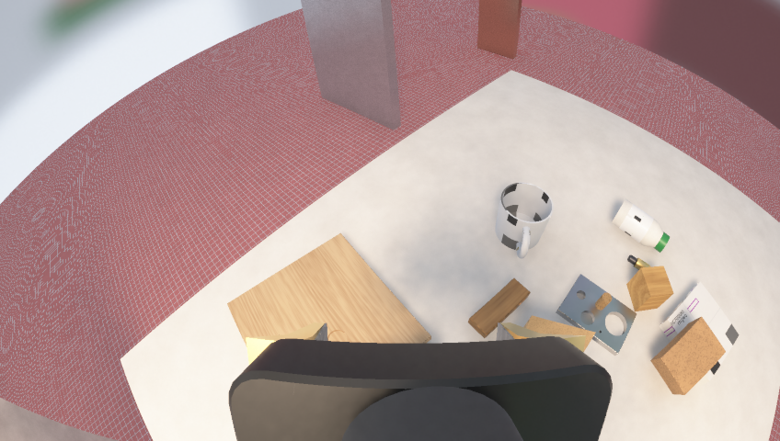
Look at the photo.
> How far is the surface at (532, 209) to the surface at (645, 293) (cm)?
About 20.4cm.
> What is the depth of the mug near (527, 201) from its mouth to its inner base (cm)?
About 5.8cm.
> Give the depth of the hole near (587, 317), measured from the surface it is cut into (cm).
About 0.6cm.
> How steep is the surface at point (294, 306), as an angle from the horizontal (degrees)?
About 0°.
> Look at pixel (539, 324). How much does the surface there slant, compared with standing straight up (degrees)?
About 25°.
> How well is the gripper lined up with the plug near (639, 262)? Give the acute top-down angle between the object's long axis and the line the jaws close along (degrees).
About 42°.
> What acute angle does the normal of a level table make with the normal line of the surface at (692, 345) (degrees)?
About 24°.
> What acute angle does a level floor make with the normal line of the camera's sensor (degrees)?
About 50°.
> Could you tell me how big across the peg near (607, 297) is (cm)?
About 1.4cm.
